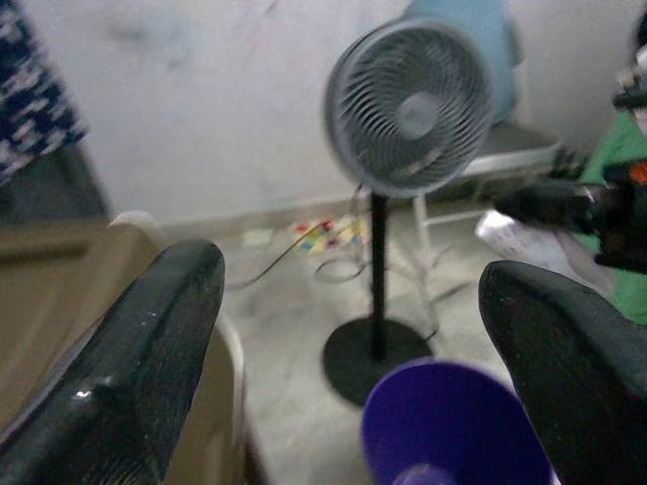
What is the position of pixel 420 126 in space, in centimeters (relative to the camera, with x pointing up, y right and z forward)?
(17.1, 13.9, 60.3)

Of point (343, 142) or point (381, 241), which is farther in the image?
point (381, 241)

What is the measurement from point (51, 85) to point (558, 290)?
115.5cm

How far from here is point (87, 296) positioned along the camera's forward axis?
0.902 feet

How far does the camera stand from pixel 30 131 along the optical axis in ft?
2.990

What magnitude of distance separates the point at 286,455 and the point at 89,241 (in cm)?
71.2

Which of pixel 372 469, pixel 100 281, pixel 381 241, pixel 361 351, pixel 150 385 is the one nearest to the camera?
pixel 150 385

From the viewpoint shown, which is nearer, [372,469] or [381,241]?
[372,469]

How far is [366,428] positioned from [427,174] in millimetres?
404

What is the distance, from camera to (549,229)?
30.6 centimetres

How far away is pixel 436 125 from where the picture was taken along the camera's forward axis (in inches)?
24.28

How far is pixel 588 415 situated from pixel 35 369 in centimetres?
27.0

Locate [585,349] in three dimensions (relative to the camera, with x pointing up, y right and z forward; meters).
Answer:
(-0.017, 0.041, 0.064)

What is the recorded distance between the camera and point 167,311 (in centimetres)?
6.7

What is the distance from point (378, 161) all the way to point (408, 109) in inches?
3.40

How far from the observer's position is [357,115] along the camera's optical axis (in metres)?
0.588

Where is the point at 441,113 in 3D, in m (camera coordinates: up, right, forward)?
(0.193, 0.173, 0.610)

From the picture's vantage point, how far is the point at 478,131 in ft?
2.072

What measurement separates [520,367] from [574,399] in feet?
0.058

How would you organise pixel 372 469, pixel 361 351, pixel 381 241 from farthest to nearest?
pixel 361 351 → pixel 381 241 → pixel 372 469

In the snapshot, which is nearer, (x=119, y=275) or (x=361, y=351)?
(x=119, y=275)

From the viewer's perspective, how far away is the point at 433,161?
648mm

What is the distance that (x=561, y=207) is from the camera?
0.290 meters
